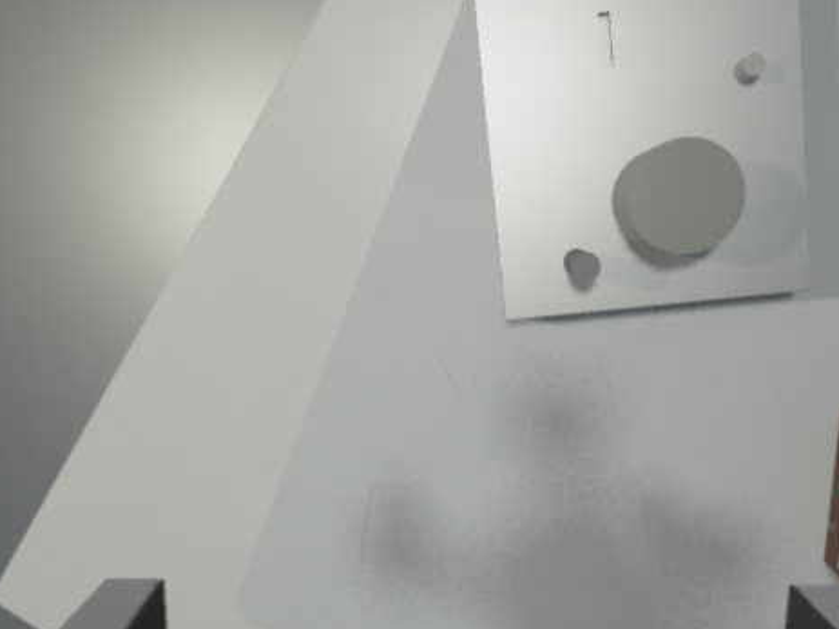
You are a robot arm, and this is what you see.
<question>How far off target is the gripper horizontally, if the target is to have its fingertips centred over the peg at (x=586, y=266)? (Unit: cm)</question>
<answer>5.5</answer>
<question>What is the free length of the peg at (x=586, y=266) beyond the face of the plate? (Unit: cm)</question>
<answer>3.8</answer>
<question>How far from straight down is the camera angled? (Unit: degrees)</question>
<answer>9</answer>
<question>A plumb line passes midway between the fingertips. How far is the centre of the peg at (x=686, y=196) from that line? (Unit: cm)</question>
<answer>9.8</answer>
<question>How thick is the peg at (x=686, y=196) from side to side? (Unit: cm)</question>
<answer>4.2</answer>
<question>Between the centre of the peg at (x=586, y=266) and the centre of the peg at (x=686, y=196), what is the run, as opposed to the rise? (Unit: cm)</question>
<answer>4.3</answer>
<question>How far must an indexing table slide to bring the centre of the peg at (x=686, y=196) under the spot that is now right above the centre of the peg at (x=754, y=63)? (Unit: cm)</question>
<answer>5.8</answer>
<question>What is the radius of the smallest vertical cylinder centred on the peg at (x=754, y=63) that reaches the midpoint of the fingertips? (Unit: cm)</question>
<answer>15.4</answer>
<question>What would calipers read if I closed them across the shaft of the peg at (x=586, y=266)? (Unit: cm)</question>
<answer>1.1</answer>
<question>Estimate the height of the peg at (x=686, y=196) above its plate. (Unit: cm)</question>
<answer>4.0</answer>
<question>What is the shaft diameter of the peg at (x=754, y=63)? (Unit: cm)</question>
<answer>0.8</answer>
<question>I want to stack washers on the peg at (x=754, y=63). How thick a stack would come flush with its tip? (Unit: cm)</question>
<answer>1.3</answer>
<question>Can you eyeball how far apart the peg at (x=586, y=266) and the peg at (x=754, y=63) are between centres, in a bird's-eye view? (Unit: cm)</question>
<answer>9.9</answer>
